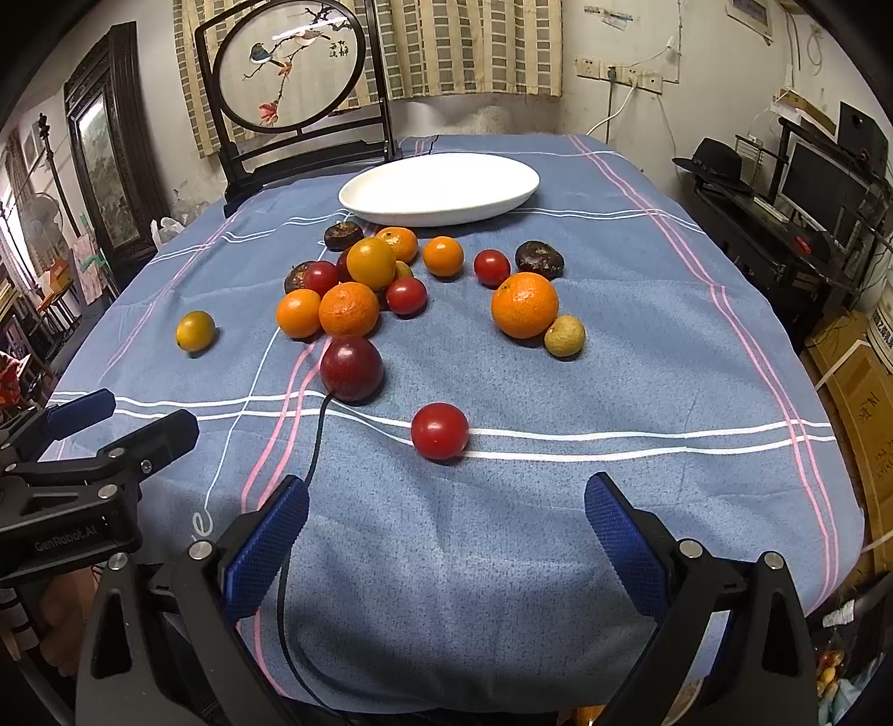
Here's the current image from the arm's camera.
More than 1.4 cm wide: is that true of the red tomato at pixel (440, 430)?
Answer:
yes
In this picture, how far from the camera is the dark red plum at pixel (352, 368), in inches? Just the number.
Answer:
7.5
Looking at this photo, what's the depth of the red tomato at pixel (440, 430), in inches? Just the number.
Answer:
6.5
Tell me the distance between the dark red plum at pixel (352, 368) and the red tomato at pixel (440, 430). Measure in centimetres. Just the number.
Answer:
6.4
